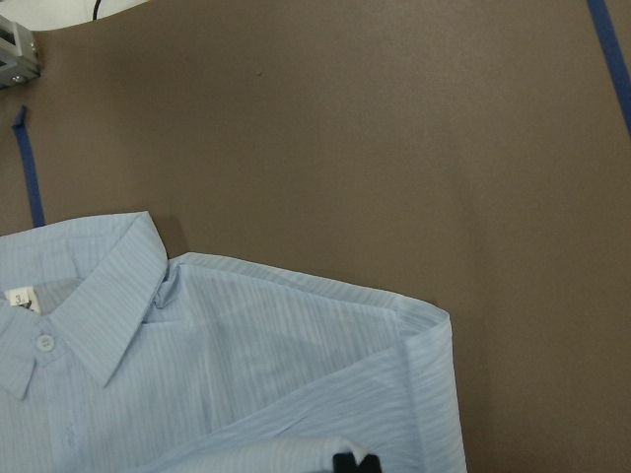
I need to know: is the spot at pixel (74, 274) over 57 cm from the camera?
No.
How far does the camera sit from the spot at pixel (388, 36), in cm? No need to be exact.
30 cm.
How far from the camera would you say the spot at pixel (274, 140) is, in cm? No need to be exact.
31 cm.
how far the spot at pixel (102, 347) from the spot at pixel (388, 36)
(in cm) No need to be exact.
29 cm.
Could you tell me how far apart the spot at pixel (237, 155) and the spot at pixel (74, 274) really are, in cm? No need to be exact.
15 cm.
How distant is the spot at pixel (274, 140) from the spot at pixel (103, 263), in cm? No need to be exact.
15 cm.
